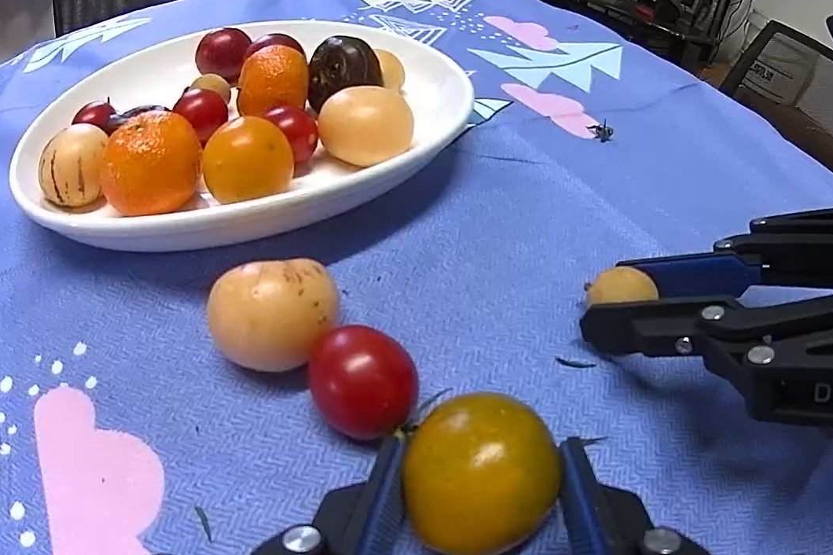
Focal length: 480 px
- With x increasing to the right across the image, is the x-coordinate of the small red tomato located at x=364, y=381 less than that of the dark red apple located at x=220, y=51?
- No.
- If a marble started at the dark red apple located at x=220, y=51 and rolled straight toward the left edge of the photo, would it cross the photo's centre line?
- No.
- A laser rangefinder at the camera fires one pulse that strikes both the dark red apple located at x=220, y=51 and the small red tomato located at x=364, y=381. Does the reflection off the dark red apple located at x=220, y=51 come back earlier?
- No.
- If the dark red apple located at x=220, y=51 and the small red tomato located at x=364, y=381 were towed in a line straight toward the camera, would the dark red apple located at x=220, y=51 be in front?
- No.
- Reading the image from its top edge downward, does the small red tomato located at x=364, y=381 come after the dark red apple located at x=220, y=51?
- Yes.
